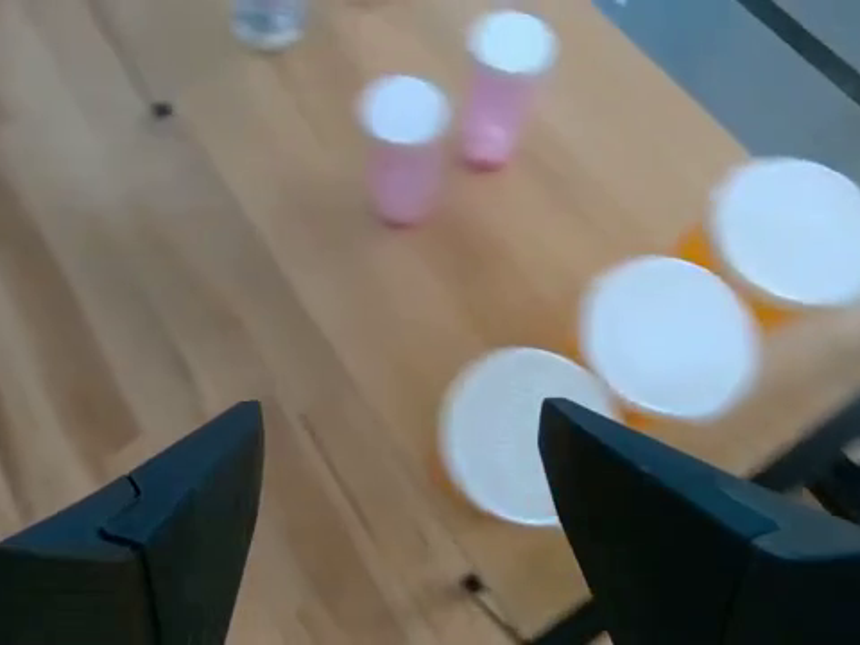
What is the vertical displacement of the pink bottle near column 405, row 113 from the gripper axis in the gripper's frame? Answer in millimetres. Roughly is fine. Don't use digits.
Answer:
fifty-three millimetres up
camera to the pink bottle near column 405, row 113 distance pls
Answer in millimetres. Roughly is fine. Don't use digits.
Answer:
one hundred eighty-seven millimetres
